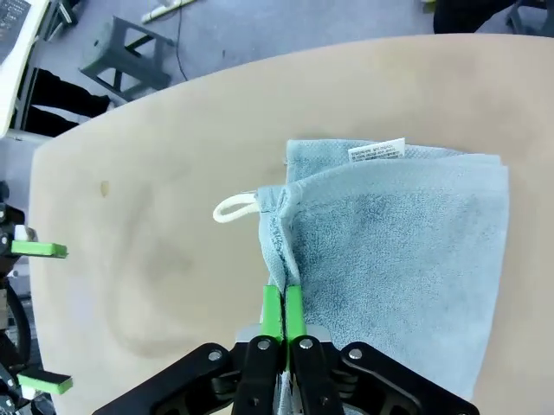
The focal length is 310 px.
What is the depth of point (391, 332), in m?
0.187
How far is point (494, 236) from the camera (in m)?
0.169
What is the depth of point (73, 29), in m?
2.065
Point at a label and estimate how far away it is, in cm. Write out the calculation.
Pixel: (376, 152)
Edges: (348, 157), (405, 147)
Span in the image = √((405 - 348)² + (157 - 147)²) = 58 px
Real span ≈ 4.3 cm
Distance from the camera = focal length × real span / span in the image = 310 × 4.3 / 58 = 23.0 cm
